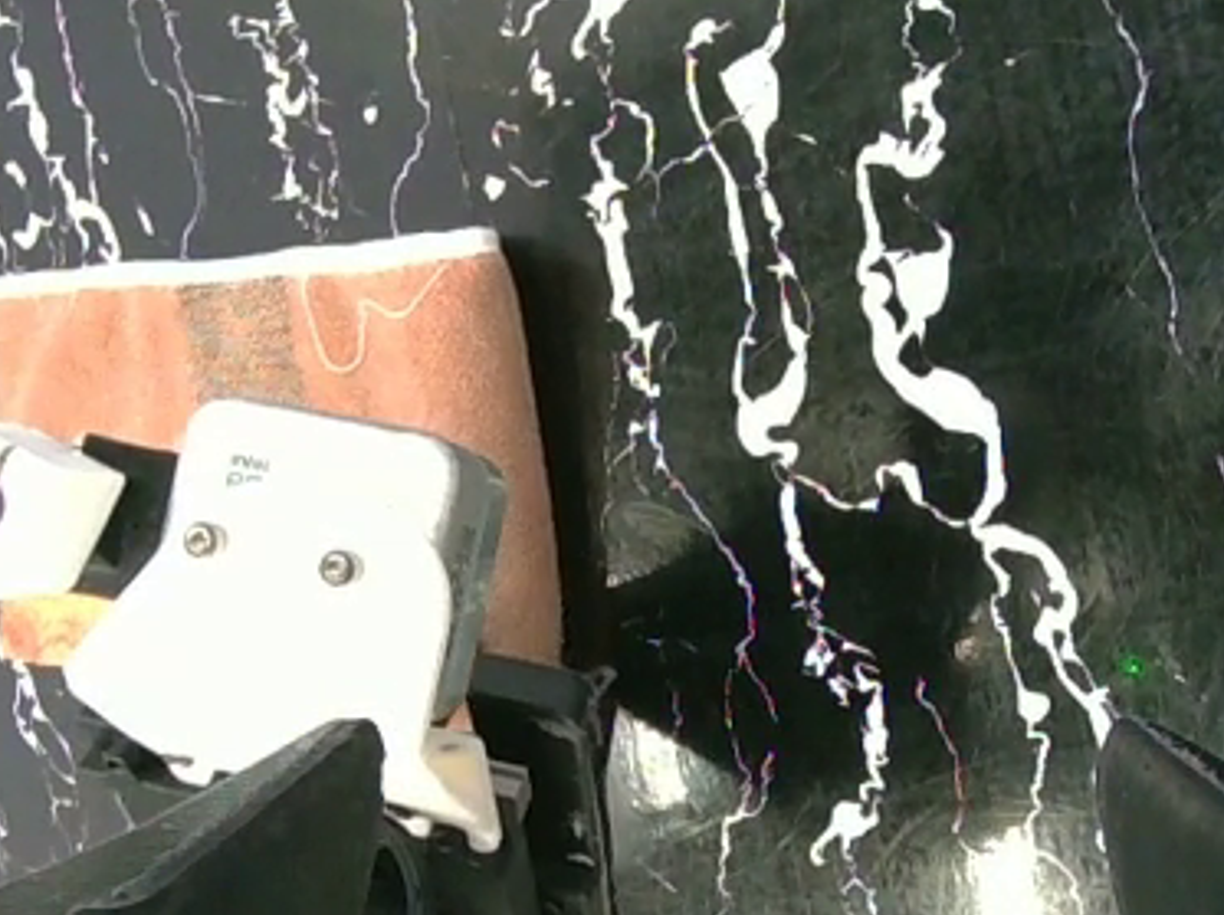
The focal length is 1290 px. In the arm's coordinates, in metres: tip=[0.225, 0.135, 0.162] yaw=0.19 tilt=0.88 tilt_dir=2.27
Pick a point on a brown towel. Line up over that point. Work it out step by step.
Brown towel: pixel (392, 329)
Where the gripper would land: (1099, 598)
Offset right in the image ≈ -0.173 m
Offset up in the image ≈ 0.064 m
Image right, in the arm's axes = (cos(yaw), sin(yaw)) = (cos(0.19), sin(0.19)) = (0.982, 0.189)
Image up, in the arm's axes = (-sin(yaw), cos(yaw)) = (-0.189, 0.982)
Move = offset right × image right + offset up × image up = -0.173 × (0.982, 0.189) + 0.064 × (-0.189, 0.982) = (-0.182, 0.030) m
Goal = tip + move = (0.225, 0.135) + (-0.182, 0.030) = (0.043, 0.165) m
Length of the move = √((-0.182)² + 0.030²) = 0.184 m
Lined up before moving (within 0.02 m)? 0.184 ≥ 0.02, so no
